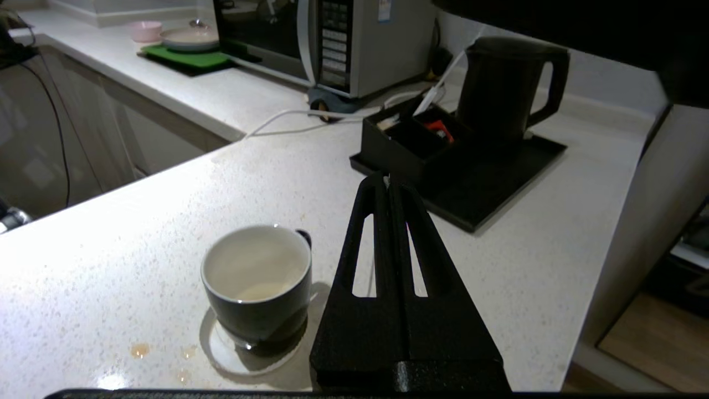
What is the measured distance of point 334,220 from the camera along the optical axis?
0.50 meters

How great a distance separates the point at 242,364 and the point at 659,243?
0.95 m

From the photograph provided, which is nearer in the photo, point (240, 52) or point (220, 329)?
point (220, 329)

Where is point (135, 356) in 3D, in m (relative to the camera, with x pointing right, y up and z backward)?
(-0.204, -0.138, -0.330)

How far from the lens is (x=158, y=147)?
3.510ft

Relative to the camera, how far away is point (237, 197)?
1.729ft

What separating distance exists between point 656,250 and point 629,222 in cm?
8.5

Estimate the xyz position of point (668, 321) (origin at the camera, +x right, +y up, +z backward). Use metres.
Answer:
(1.121, -0.412, -1.292)

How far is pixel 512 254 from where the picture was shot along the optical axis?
0.46 m

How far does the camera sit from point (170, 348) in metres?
0.34

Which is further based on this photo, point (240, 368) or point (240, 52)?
point (240, 52)

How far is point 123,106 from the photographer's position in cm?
110.0

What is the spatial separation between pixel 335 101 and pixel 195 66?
1.467ft

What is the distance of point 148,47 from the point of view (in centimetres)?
106.4

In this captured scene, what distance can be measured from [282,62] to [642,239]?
0.95m

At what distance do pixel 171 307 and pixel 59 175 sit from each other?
4.865ft

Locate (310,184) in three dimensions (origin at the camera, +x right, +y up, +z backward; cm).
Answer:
(-7.1, 3.3, -56.3)

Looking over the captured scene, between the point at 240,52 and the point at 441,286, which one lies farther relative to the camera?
the point at 240,52

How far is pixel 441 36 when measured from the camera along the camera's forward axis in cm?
94.2

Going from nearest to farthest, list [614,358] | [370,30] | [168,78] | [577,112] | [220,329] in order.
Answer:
[220,329] → [370,30] → [577,112] → [168,78] → [614,358]

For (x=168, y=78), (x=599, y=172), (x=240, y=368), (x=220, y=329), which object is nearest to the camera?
(x=240, y=368)

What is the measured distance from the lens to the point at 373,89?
826 mm

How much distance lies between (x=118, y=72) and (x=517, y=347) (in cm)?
113.2
